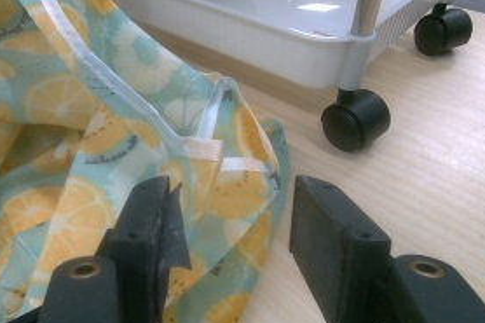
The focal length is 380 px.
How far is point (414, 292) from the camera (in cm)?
6.1
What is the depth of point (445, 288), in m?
0.062
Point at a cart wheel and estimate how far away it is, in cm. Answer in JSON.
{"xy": [355, 119], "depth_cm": 23.4}
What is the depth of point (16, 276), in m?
0.169
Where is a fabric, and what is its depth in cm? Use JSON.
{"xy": [16, 105], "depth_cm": 22.9}
